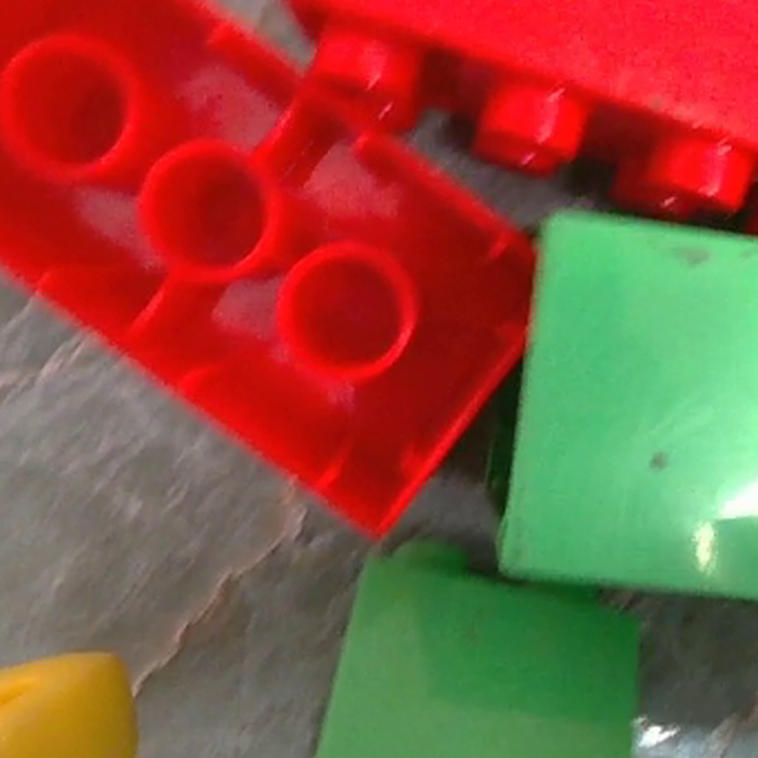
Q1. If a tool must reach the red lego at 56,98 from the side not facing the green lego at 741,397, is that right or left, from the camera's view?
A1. Left.

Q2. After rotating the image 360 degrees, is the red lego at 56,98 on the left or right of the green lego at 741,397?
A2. Left.

